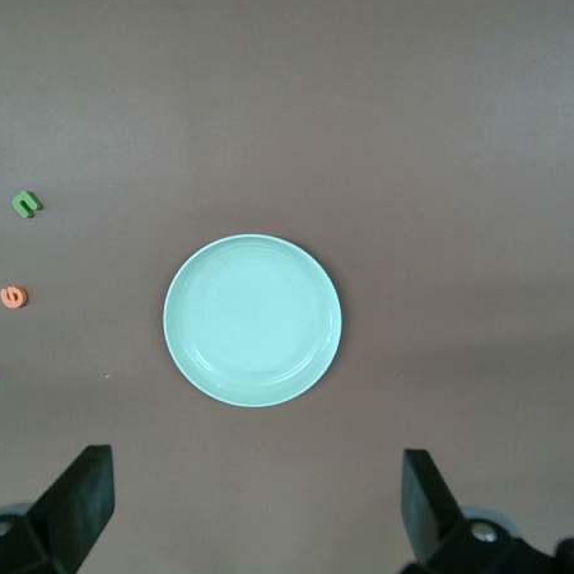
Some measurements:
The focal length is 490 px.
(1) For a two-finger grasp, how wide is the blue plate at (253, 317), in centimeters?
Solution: Roughly 19.7 centimeters.
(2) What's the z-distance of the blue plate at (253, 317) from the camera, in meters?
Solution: Roughly 0.566 meters.
